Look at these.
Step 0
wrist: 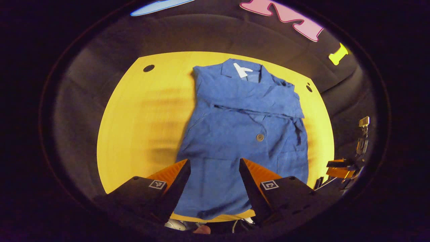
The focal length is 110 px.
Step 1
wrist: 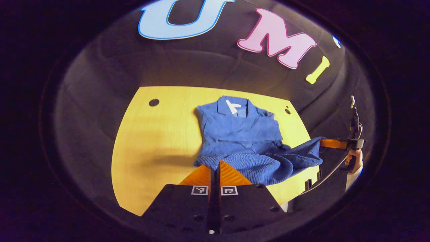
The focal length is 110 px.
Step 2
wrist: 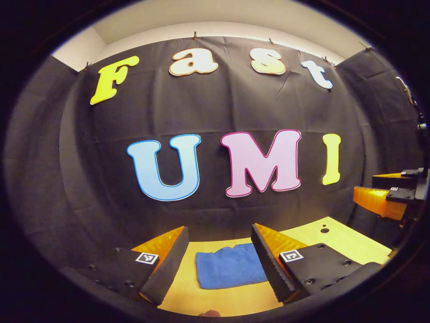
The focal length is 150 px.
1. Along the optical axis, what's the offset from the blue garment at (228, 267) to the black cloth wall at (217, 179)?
219 mm
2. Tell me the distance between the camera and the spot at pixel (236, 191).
604 mm
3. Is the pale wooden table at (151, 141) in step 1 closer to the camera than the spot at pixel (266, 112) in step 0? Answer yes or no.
no
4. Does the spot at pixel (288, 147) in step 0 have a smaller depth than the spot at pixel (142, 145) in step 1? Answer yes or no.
yes
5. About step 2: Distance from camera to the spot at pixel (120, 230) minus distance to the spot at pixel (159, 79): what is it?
91 mm
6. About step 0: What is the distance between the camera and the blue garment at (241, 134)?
287 mm
